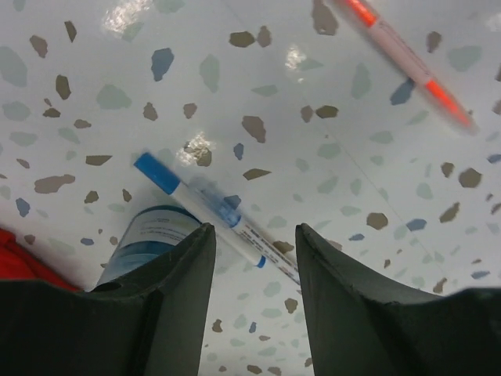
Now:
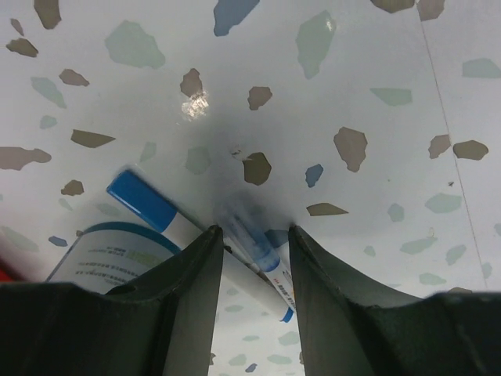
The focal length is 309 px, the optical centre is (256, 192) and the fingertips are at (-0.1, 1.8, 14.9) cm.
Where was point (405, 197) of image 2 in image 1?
[302, 152]
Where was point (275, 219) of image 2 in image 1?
[226, 188]
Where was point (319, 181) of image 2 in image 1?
[244, 154]
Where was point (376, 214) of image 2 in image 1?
[290, 168]
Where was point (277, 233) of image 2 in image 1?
[231, 198]
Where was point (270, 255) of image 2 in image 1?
[232, 213]
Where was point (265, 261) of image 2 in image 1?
[229, 218]
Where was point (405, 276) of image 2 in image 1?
[332, 212]
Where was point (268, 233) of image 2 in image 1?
[225, 199]
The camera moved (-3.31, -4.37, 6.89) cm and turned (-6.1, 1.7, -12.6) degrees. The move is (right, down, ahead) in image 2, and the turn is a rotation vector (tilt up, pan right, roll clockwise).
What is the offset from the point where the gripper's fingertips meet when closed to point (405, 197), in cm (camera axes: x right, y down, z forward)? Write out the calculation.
In image 1: (302, 152)
Lens distortion: small
Without the rotation = (302, 152) rotated by (6.1, -1.7, 12.6) degrees = (305, 129)
Shift in x = 305 - 405 = -100 px
Pixels from centre = 305 - 256 = 49 px
Depth = (focal length * move right - pixels from centre * move ahead) / shift = (309 * (-3.31) - 49 * 6.89) / (-100) = (-1022.79 - 337.61) / (-100) = -1360.4 / (-100) = 13.6 cm
Right of the camera = (x - centre x) * depth / focal length = (405 - 256) * 13.6 / 309 = 6.6 cm
Down from the camera = (y - centre y) * depth / focal length = (197 - 192) * 13.6 / 309 = 0.2 cm
From the fingertips = (right, down, depth) - fingertips = (6.6, 0.2, 13.6) - (-0.1, 1.8, 14.9) = (6.7, -1.6, -1.3) cm
Is that point where the fingertips would close? no
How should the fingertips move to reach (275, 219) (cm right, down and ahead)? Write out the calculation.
In image 1: (226, 188)
Lens distortion: small
Without the rotation = (226, 188) rotated by (6.1, -1.7, 12.6) degrees = (222, 148)
Shift in y = 148 - 219 = -71 px
Pixels from centre = 148 - 192 = -44 px
Depth = (focal length * move down - pixels from centre * move ahead) / shift = (309 * (-4.37) - (-44) * 6.89) / (-71) = (-1350.33 - (-303.16)) / (-71) = -1047.17 / (-71) = 14.7 cm
Right of the camera = (x - centre x) * depth / focal length = (275 - 256) * 14.7 / 309 = 0.9 cm
Down from the camera = (y - centre y) * depth / focal length = (219 - 192) * 14.7 / 309 = 1.3 cm
From the fingertips = (right, down, depth) - fingertips = (0.9, 1.3, 14.7) - (-0.1, 1.8, 14.9) = (1.0, -0.5, -0.2) cm
Is that point where the fingertips would close? yes
